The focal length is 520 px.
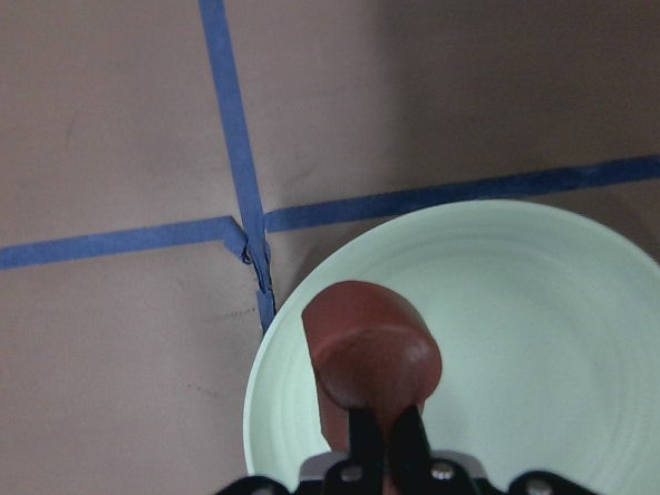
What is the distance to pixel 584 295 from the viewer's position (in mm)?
222

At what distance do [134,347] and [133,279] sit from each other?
0.109 feet

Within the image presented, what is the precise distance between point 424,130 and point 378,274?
0.064 m

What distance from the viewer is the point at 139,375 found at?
24.7 centimetres

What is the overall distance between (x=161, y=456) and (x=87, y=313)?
79 mm

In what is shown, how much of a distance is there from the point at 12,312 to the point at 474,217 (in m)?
0.211

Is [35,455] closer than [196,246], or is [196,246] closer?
[196,246]

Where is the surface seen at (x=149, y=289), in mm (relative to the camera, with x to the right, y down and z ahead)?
(-82, 19, 237)

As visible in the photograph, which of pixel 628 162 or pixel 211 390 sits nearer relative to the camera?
pixel 628 162

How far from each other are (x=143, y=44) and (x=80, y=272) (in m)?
0.104

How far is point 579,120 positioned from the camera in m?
0.215

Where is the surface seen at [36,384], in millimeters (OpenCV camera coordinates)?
(-140, 65, 249)

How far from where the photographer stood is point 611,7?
205 millimetres

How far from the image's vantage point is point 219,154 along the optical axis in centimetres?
22.3

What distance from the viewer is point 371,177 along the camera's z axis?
0.224 metres

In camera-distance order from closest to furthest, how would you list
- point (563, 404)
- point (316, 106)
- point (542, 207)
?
1. point (542, 207)
2. point (316, 106)
3. point (563, 404)

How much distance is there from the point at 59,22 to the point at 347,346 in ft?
0.598

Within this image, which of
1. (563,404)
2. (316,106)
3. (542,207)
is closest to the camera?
(542,207)

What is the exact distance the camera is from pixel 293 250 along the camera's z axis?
0.232 metres

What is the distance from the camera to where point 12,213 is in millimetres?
231

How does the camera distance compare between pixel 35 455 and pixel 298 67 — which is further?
pixel 35 455

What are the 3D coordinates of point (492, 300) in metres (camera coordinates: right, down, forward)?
(0.073, 0.024, 0.230)

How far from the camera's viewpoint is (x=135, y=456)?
0.256 metres
